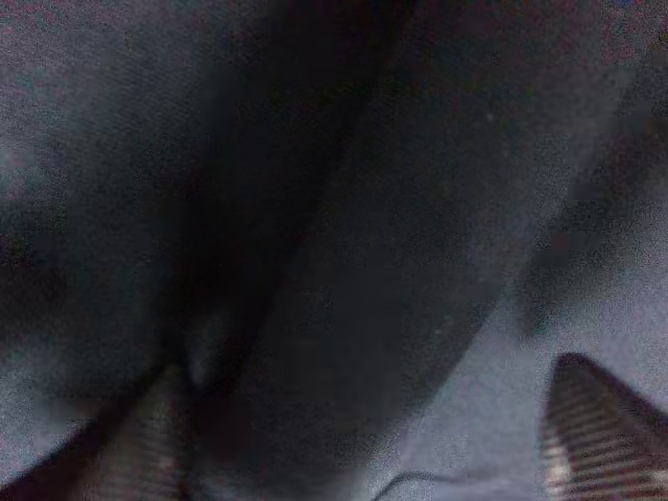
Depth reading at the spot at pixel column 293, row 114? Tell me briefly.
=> Depth: 10.0 centimetres.
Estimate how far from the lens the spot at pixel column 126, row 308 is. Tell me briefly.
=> 10.8 centimetres, roughly.
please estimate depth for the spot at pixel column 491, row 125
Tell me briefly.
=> 9.1 centimetres from the camera.
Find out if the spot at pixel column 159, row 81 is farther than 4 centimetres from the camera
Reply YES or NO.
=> YES
